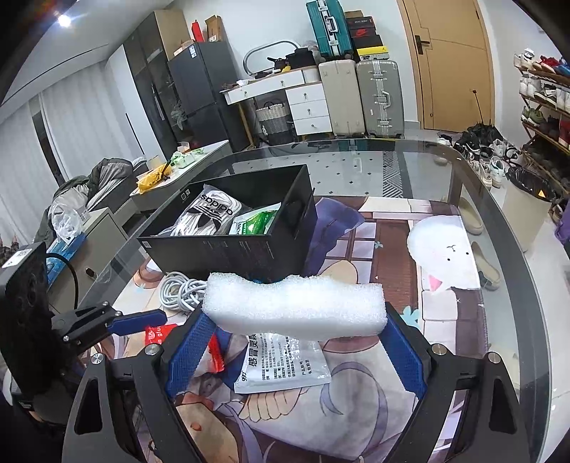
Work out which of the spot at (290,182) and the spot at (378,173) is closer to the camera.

The spot at (290,182)

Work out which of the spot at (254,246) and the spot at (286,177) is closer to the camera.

The spot at (254,246)

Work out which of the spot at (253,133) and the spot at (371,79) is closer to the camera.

The spot at (371,79)

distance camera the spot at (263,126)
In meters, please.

2.024 m

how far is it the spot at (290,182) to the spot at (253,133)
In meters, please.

2.360 m

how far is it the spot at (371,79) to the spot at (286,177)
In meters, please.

1.734 m

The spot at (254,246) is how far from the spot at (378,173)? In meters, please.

0.301 m

